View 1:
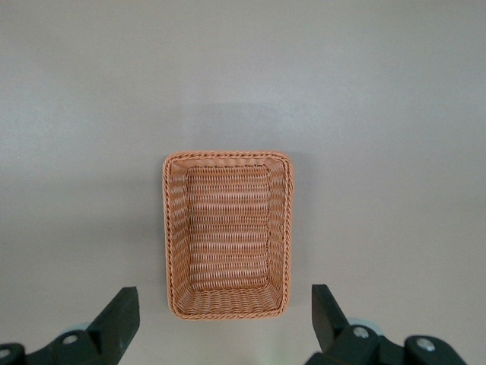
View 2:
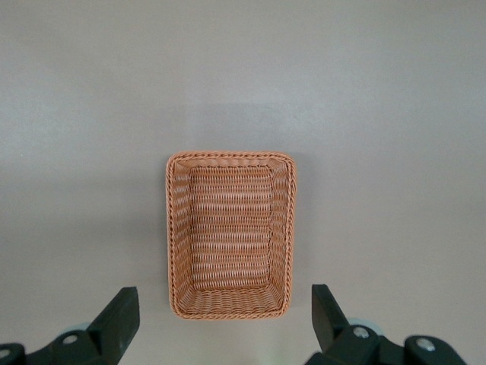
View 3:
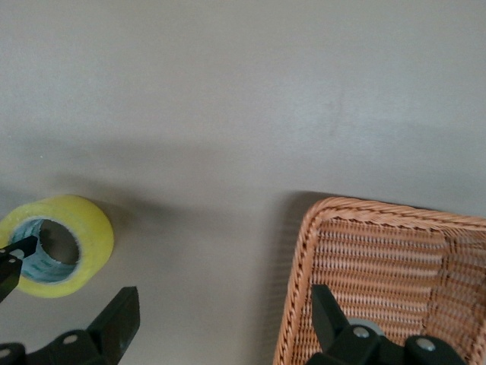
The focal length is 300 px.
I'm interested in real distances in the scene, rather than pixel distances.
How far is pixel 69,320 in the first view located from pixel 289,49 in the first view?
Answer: Approximately 73.6 centimeters.
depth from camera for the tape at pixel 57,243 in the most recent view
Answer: Maybe 34.0 centimeters.
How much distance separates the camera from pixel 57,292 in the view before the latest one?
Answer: 62.9 centimeters from the camera.
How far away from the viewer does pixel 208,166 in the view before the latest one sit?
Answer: Approximately 59.5 centimeters.
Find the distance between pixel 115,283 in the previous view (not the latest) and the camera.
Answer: 62.9 centimeters, roughly.
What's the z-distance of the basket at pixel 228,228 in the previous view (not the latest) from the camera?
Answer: Somewhere near 62.0 centimeters.
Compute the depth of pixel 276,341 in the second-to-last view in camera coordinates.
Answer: About 66.1 centimeters from the camera.
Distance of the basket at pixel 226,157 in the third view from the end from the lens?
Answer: Somewhere near 54.5 centimeters.
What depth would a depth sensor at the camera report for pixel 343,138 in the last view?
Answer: Around 34.0 centimeters.
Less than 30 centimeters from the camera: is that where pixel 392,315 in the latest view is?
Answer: no
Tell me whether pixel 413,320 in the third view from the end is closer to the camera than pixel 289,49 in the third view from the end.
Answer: no
